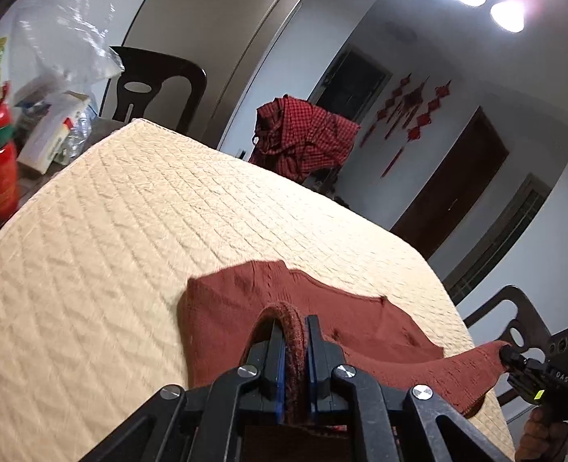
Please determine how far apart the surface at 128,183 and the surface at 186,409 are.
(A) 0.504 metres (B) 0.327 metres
B
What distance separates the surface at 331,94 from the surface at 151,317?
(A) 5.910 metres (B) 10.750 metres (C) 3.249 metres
C
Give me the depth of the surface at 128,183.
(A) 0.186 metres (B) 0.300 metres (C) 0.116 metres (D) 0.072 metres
B
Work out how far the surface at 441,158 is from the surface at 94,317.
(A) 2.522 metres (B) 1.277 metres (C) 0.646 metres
A
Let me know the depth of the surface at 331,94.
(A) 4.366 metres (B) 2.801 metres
B
